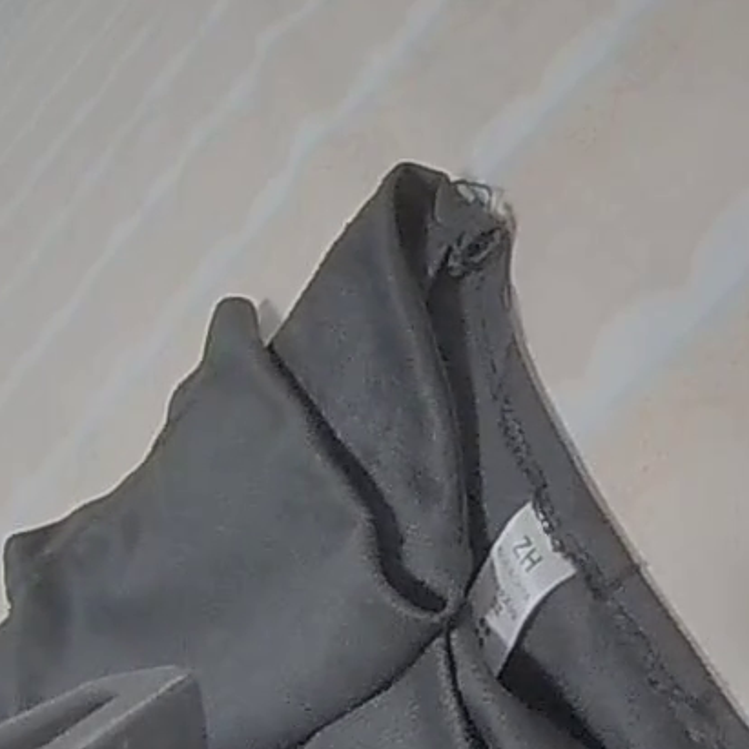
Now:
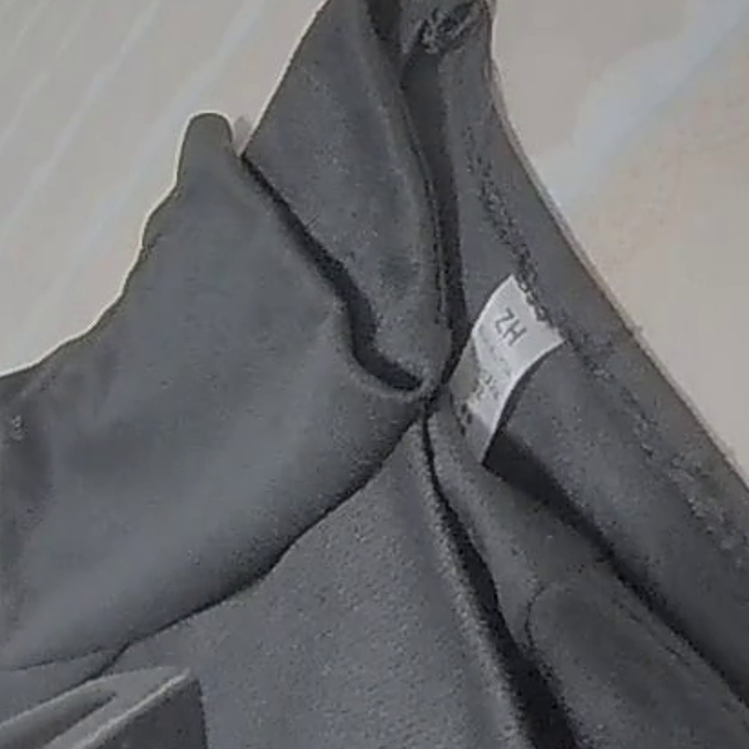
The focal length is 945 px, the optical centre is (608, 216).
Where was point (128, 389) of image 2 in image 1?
[153, 560]
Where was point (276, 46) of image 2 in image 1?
[303, 241]
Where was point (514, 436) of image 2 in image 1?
[529, 655]
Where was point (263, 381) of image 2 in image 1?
[289, 575]
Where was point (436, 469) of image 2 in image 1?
[457, 680]
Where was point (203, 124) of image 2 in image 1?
[230, 308]
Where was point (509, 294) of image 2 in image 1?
[526, 520]
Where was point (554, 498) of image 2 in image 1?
[566, 715]
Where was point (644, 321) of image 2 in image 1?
[650, 558]
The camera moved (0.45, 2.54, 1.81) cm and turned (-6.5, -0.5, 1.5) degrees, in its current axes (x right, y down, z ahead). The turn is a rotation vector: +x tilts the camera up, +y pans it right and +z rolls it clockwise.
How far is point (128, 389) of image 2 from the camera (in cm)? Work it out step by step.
Match in image 1: (153, 560)
Lens distortion: too large to triangulate
Estimated depth: about 23.0 cm
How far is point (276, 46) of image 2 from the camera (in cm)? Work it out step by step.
Match in image 1: (303, 241)
Lens distortion: too large to triangulate
Estimated depth: about 26.3 cm
